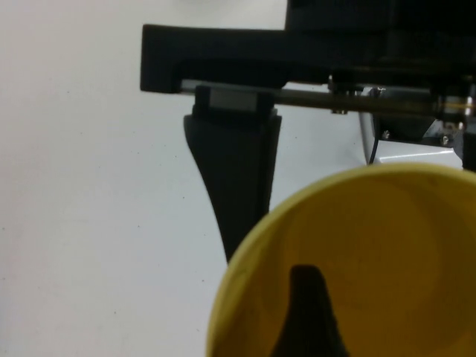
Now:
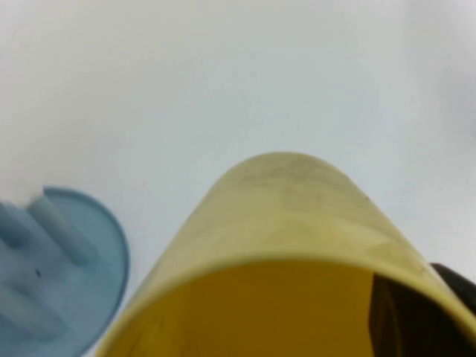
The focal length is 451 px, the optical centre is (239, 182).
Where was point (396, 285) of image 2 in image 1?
on the gripper
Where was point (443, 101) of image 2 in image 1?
[326, 122]
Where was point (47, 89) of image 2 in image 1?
out of view
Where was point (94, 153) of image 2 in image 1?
out of view
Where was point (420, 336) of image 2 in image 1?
on the gripper
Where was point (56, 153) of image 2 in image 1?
out of view
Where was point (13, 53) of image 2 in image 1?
out of view
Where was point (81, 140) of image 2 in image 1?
out of view
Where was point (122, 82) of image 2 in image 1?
out of view
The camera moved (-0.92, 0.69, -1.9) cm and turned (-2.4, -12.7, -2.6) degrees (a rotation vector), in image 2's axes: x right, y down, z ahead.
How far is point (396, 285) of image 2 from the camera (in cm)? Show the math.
Match in image 1: it moves with the camera, so can't triangulate
Depth ≈ 10.0 cm
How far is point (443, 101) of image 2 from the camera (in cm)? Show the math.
Match in image 1: (326, 122)
Lens distortion: small
Without the rotation = (326, 122) rotated by (2.4, 12.7, 2.6) degrees = (441, 104)
Parallax in y = 104 − 101 = 3 px, too small to triangulate
Depth ≈ 54.1 cm
